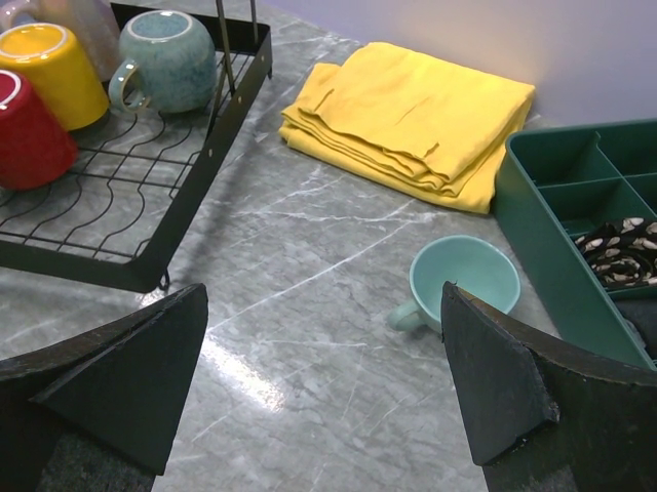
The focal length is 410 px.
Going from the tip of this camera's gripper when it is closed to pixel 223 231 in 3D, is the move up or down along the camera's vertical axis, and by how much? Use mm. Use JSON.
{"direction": "up", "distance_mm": 32}

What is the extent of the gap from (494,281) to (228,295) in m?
0.245

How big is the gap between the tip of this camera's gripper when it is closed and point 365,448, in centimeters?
21.6

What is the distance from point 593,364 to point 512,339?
0.68 inches

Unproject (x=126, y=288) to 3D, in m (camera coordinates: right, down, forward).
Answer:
(-0.184, 0.039, 0.353)

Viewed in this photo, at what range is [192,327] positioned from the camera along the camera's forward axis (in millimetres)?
134

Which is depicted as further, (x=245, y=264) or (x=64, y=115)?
(x=64, y=115)

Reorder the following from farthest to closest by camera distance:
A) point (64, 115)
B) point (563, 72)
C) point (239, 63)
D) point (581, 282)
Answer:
point (239, 63) → point (563, 72) → point (64, 115) → point (581, 282)

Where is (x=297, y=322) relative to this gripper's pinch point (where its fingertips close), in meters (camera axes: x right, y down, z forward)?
(-0.030, 0.053, 0.221)

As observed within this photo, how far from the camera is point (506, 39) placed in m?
0.540

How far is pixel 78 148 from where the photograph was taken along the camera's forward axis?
472 millimetres

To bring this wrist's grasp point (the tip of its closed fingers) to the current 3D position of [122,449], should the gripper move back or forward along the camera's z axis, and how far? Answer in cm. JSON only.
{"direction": "back", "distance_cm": 5.7}

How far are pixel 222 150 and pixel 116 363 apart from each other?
0.394 metres

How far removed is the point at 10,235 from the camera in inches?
16.00

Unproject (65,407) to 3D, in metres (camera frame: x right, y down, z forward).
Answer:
(-0.050, 0.030, 0.073)

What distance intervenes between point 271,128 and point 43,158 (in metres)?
0.254

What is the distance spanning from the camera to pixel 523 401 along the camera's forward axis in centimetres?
8.1

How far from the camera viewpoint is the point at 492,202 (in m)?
0.451

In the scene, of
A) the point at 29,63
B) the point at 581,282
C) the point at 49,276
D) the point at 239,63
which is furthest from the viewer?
the point at 239,63

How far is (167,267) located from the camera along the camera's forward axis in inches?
15.72

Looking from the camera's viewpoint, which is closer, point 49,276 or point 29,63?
point 49,276

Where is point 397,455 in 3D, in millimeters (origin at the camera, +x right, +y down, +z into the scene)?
(48, 164, 309)

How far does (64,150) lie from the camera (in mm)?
426

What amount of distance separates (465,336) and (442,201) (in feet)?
1.137

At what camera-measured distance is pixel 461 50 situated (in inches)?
23.02

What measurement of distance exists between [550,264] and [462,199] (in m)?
0.117
